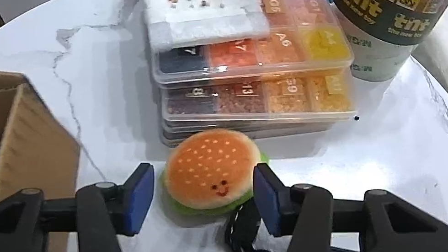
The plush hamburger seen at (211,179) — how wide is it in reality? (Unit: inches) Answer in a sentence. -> The estimated width of the plush hamburger seen at (211,179) is 2.3 inches.
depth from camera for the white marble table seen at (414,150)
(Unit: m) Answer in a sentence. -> The white marble table seen at (414,150) has a depth from the camera of 0.237 meters.
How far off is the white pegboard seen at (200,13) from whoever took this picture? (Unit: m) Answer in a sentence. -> The estimated depth of the white pegboard seen at (200,13) from the camera is 0.212 meters.
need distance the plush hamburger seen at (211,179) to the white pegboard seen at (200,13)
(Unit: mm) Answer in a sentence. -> The plush hamburger seen at (211,179) and the white pegboard seen at (200,13) sit about 102 millimeters from each other.
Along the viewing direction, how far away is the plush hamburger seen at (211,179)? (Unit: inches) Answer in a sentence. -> Seen from the camera, the plush hamburger seen at (211,179) lies at a depth of 7.5 inches.
